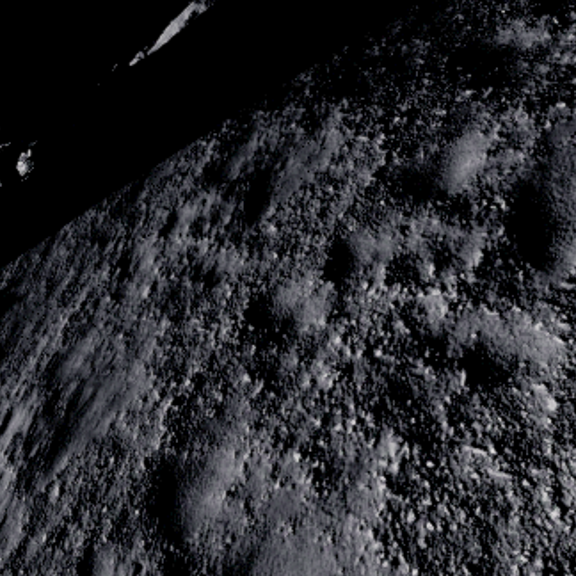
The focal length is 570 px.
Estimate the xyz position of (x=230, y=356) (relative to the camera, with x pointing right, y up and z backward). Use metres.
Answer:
(-0.65, -0.77, -6.13)

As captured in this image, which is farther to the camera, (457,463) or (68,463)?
(68,463)

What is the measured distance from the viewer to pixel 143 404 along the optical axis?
6435mm

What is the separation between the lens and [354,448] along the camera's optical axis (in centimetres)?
429

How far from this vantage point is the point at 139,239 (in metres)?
9.84

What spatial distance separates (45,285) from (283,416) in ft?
25.5

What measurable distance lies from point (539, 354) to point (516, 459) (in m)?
0.80

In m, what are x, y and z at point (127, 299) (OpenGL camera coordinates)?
(-2.48, -0.21, -8.61)

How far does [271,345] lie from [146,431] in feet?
5.57

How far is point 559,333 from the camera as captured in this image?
156 inches

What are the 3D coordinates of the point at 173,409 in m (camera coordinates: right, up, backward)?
(-1.27, -1.35, -6.04)

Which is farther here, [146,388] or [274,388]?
[146,388]

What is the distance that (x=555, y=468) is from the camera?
3323mm

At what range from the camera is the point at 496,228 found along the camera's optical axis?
508 centimetres

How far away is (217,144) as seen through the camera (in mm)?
10384

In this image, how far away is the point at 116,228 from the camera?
10.8 m

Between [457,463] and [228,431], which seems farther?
[228,431]

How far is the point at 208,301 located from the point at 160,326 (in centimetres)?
82

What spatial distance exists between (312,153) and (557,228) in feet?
13.5

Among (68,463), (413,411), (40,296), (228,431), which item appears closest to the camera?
(413,411)

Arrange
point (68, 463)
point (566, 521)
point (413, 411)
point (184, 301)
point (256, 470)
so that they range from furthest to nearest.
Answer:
1. point (184, 301)
2. point (68, 463)
3. point (256, 470)
4. point (413, 411)
5. point (566, 521)

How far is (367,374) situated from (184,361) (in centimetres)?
260

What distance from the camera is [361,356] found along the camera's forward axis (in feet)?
16.3
